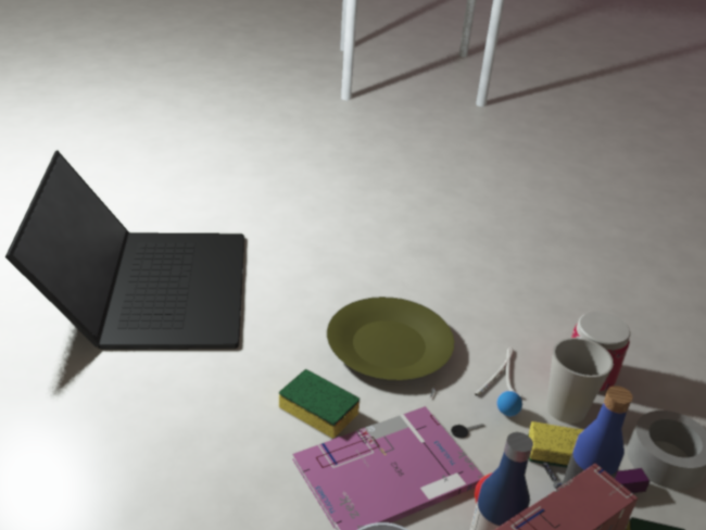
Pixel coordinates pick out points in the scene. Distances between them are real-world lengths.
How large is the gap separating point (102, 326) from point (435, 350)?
0.571m

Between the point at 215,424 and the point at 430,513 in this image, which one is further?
the point at 215,424

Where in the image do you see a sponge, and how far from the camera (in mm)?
(319,403), 1198 mm

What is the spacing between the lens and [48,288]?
124.6cm

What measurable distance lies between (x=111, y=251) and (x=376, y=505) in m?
0.730

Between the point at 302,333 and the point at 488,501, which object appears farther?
the point at 302,333

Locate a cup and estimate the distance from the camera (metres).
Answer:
(572, 387), 1.193 metres

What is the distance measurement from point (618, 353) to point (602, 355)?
0.161 feet

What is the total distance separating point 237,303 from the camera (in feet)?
4.663

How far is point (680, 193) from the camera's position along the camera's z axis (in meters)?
1.891

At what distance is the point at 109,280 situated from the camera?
1.428m

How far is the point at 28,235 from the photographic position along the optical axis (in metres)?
1.263

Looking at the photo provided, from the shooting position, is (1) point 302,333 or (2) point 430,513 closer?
(2) point 430,513

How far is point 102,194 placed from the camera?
67.78 inches

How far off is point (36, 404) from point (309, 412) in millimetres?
423

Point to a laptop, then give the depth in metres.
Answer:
(127, 272), 1.477 metres

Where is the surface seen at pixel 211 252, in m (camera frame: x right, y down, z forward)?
(-0.279, -0.024, 1.548)

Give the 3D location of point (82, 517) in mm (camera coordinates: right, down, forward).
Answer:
(-363, 339, 1042)

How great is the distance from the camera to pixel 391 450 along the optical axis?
1.160 m

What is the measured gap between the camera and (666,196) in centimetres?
187.8
